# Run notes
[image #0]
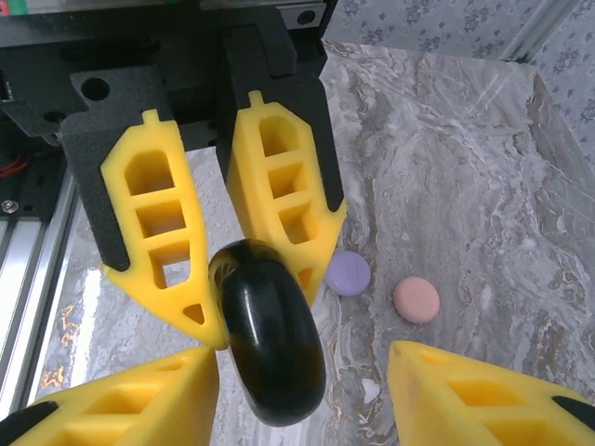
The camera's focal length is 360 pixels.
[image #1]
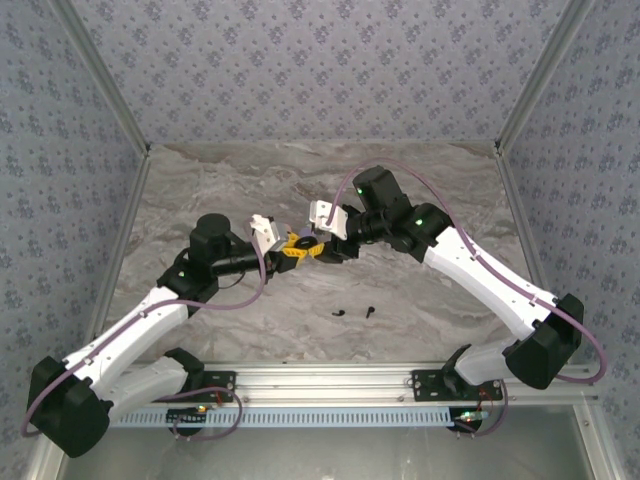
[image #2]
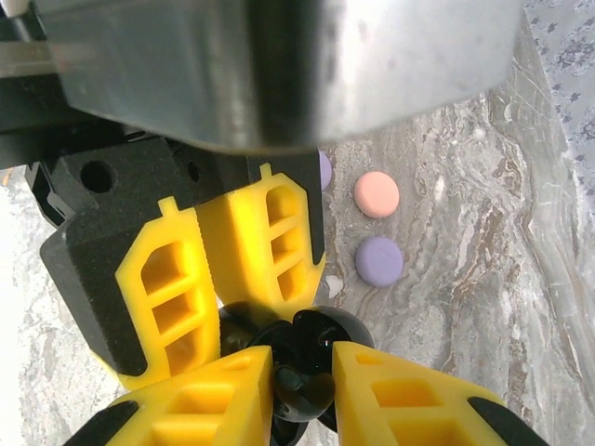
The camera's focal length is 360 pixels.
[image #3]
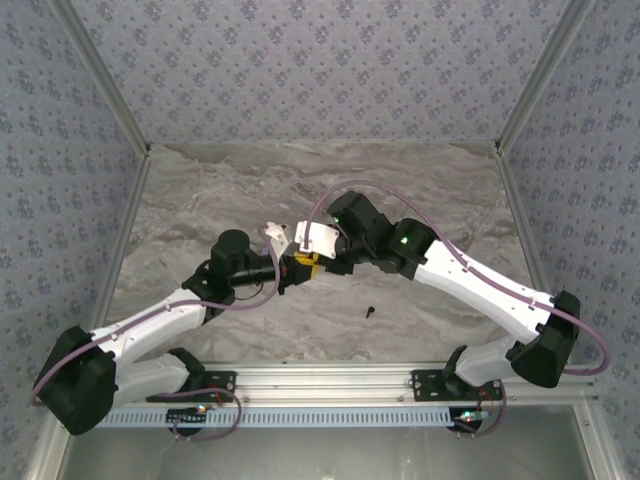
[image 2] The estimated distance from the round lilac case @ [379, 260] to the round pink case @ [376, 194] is 68 mm.
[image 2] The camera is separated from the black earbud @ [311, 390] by 83 mm.
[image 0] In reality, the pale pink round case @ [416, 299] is 50 mm wide.
